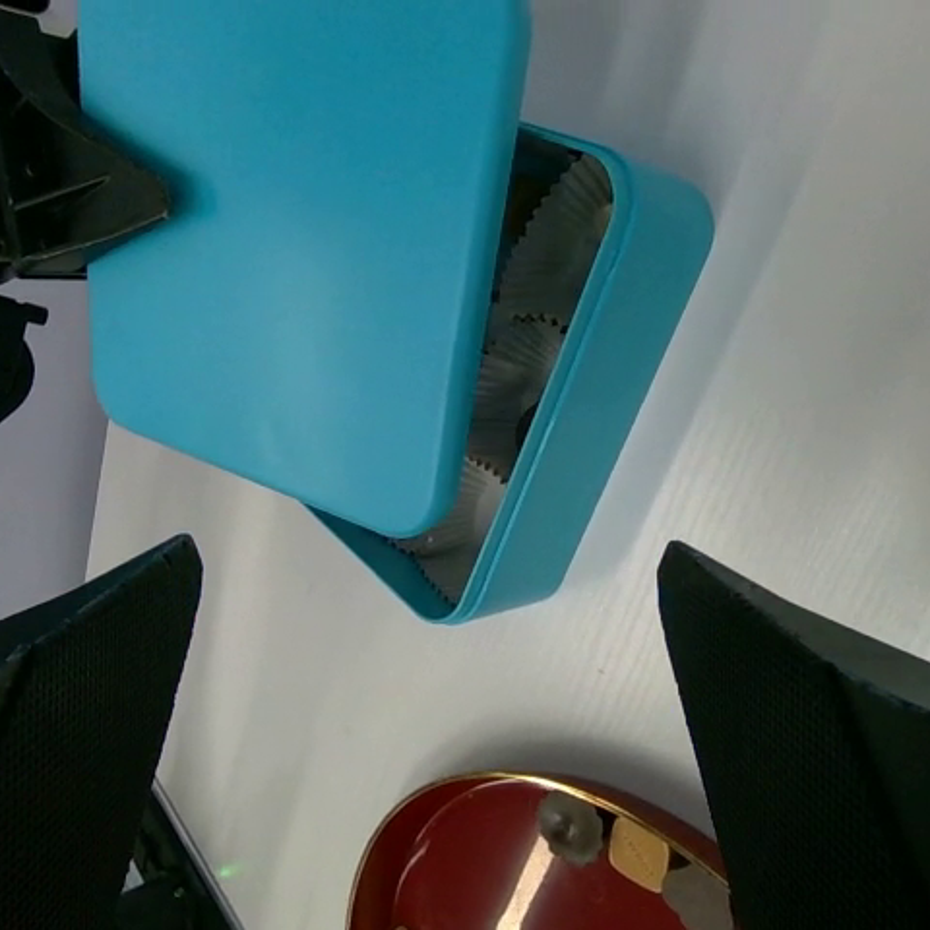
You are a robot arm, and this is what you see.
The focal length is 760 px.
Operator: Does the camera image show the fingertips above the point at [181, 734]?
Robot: Yes.
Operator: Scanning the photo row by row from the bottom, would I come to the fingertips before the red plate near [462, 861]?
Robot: No.
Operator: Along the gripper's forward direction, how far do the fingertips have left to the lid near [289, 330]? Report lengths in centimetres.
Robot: Close to 12.2 centimetres.
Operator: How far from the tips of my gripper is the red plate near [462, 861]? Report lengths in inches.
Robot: About 10.9 inches from the red plate near [462, 861].
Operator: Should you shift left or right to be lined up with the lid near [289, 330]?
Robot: Left for the lid near [289, 330].
